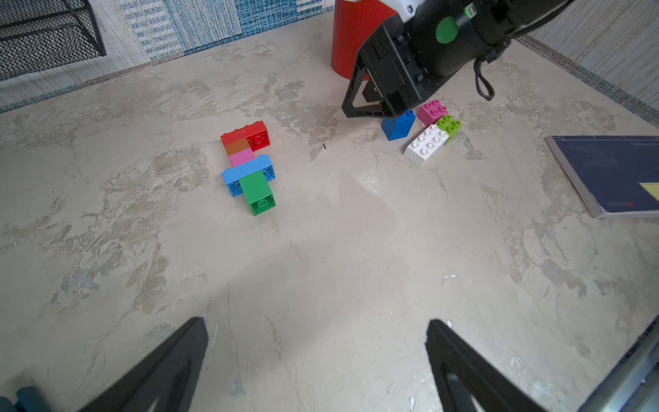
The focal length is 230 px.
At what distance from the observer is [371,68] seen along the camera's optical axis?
0.655ft

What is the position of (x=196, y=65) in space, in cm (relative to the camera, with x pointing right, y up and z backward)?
(-24.0, 24.4, -45.0)

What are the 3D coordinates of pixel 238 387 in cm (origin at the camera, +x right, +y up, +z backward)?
(-7.6, -16.7, -21.8)

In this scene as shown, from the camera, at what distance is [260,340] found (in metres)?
0.236

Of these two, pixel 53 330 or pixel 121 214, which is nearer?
pixel 53 330

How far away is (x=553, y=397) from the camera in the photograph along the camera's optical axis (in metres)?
0.216

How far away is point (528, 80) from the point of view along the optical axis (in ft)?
1.430

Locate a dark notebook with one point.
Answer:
(613, 171)

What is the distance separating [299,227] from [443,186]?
0.685 feet

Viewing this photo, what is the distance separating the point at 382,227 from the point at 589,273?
0.243 metres

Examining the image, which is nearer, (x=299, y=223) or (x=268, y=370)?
(x=268, y=370)

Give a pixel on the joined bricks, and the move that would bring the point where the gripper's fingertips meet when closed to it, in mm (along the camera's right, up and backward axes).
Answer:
(249, 165), offset (-90, 91, -203)

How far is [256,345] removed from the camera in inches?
9.22

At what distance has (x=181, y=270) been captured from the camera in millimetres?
268

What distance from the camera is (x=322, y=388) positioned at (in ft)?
0.716

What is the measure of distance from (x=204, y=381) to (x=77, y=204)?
0.917 ft

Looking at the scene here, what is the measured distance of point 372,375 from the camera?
8.77 inches

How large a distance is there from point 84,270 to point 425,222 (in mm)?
416

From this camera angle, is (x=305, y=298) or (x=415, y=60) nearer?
(x=415, y=60)
